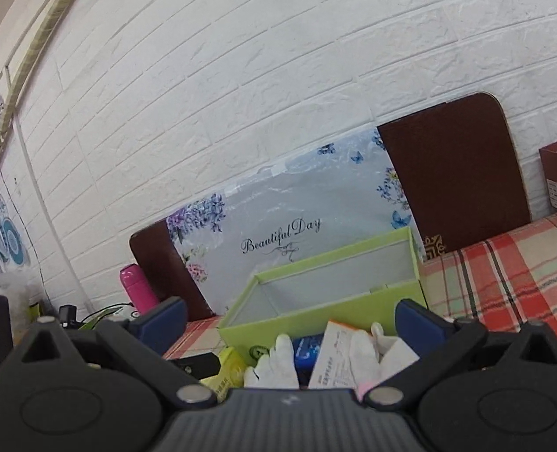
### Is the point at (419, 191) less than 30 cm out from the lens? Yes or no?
no

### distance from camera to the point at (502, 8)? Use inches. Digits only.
14.3

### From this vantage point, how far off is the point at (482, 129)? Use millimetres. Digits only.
433

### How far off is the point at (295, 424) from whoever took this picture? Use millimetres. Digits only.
49

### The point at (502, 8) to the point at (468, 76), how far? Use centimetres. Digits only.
15.5

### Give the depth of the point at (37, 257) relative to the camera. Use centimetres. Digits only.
104.0

